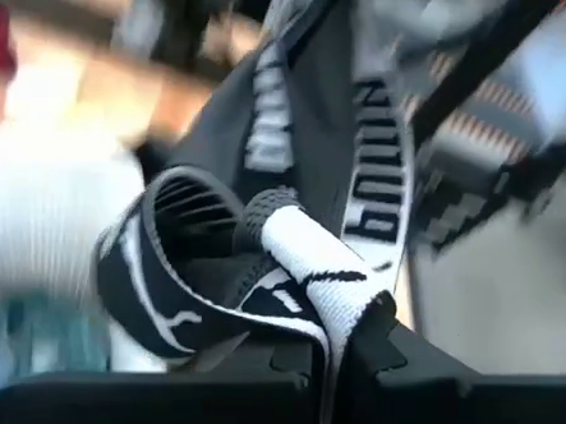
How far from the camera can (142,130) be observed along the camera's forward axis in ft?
1.640

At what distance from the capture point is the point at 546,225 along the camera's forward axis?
7.079 feet

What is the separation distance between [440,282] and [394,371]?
1.709 metres

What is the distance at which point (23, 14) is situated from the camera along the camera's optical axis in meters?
0.514

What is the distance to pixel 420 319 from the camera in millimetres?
520

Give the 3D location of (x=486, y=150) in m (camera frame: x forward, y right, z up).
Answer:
(0.743, 0.362, 0.110)

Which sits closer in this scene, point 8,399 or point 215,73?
point 8,399

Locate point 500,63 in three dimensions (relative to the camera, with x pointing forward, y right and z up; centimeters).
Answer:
(51.6, 26.8, 18.4)

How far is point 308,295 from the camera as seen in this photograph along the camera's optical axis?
8.6 centimetres

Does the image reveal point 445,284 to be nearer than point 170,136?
No

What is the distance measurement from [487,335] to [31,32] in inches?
65.96

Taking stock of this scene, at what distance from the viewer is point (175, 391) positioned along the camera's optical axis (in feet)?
0.110

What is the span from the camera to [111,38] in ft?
1.787

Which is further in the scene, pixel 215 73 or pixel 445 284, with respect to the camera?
pixel 445 284

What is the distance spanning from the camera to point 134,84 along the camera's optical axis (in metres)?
0.537

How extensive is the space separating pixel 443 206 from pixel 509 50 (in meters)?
0.295

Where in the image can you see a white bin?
(7, 199)

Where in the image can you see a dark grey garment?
(312,105)
